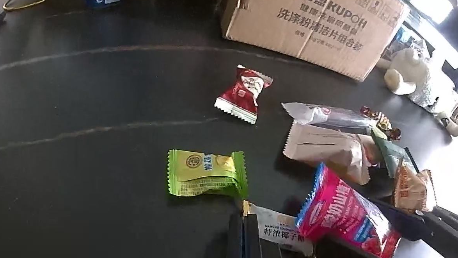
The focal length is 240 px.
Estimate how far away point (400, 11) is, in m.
0.226
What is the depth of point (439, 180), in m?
0.268
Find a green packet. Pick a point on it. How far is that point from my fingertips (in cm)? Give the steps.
Where the fingertips would meet: pixel (241, 223), depth ≈ 13.1 cm
Green packet: pixel (206, 173), depth ≈ 13.6 cm
Ahead = object depth - fingertip depth = 13.6 - 13.1 = 0.5 cm
Right of the fingertips ≈ -2.0 cm
Down from the fingertips ≈ -2.8 cm
Distance = √(ahead² + right² + down²) = √(0.5² + (-2.0)² + (-2.8)²) = 3.5 cm
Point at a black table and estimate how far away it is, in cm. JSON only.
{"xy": [50, 113], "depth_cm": 13.0}
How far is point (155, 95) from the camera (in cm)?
17.5
